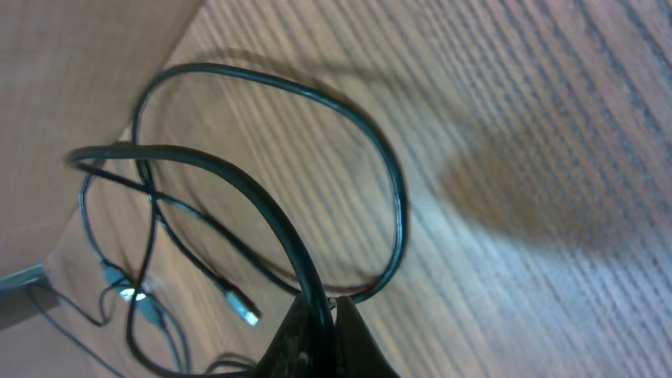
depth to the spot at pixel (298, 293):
8.0 in
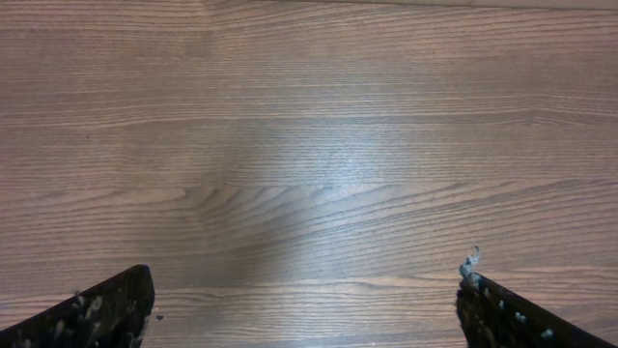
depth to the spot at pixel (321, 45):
16.9 in
